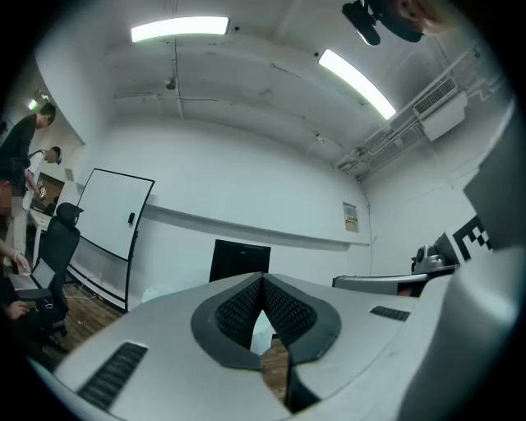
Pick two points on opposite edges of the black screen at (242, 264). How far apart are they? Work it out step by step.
True size ≈ 39.1 cm
Opposite edges: (212, 260), (268, 268)
Size in the image = √((268 - 212)² + (268 - 260)²) = 57 px
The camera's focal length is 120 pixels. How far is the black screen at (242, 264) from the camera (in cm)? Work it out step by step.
Depth = focal length · true size / size in the image = 120 · 39.1 / 57 = 82.3 cm
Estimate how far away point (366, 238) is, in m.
2.017
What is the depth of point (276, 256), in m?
1.531
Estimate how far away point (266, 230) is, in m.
1.509
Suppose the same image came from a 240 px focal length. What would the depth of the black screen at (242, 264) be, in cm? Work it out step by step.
Depth = focal length · true size / size in the image = 240 · 39.1 / 57 = 164.6 cm
